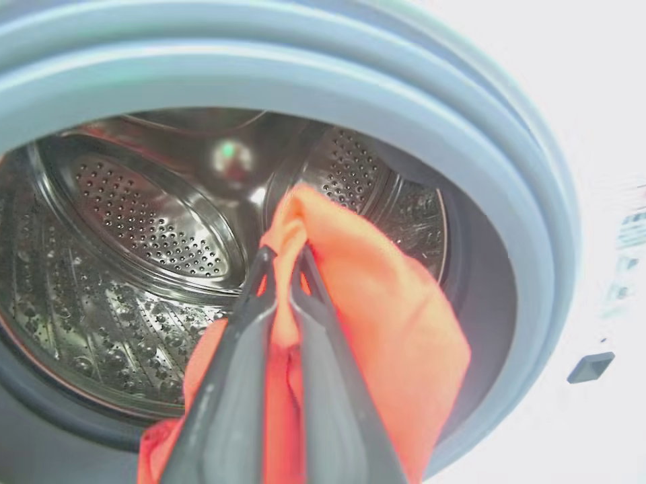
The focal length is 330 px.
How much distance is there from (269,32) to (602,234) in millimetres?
153

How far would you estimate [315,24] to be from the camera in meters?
0.086

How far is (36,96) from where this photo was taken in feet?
0.263

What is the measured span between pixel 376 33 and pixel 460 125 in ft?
0.129

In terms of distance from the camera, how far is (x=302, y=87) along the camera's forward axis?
3.61 inches

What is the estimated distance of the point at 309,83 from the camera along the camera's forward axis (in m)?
0.091

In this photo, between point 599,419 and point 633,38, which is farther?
point 599,419

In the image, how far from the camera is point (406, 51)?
3.65 inches

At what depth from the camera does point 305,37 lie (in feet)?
0.288

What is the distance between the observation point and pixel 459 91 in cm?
10.2

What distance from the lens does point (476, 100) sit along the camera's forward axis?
0.342 feet

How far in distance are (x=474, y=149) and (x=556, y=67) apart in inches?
1.30

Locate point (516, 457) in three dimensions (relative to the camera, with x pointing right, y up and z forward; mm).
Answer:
(137, -153, 246)

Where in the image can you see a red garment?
(386, 316)

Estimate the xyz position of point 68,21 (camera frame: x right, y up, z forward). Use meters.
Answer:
(-0.064, 0.056, 0.075)

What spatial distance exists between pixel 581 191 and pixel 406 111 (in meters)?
0.081

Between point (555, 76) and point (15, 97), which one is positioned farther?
point (555, 76)

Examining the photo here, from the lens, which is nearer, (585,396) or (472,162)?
(472,162)
